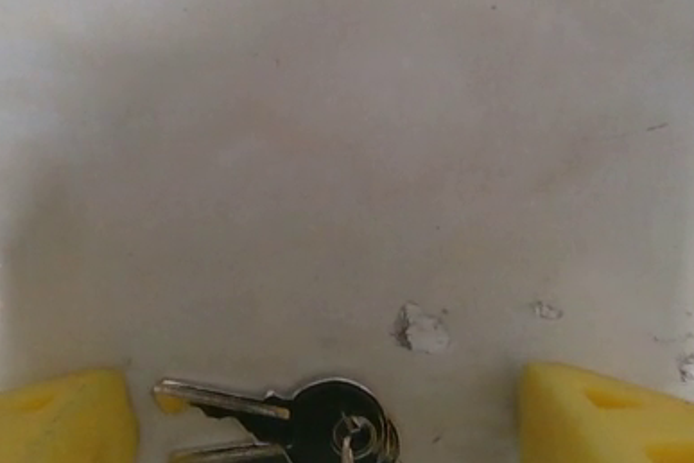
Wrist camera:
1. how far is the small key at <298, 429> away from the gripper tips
It's 0.004 metres.
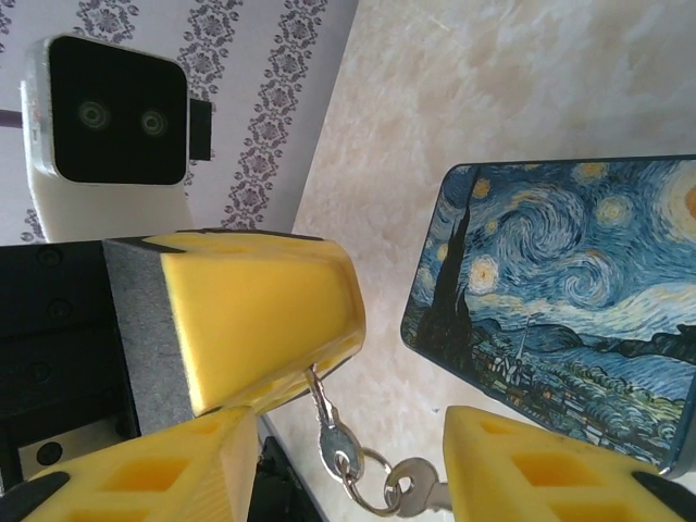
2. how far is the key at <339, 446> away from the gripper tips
It's 0.010 metres.
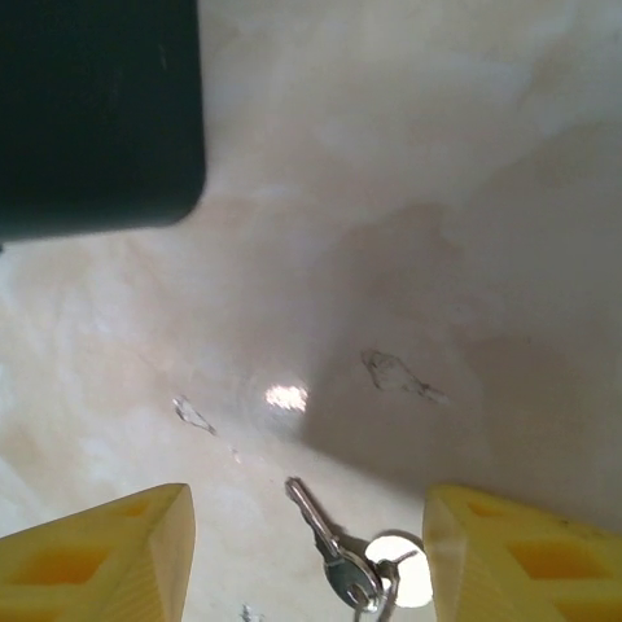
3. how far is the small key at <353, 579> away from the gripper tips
It's 0.026 metres.
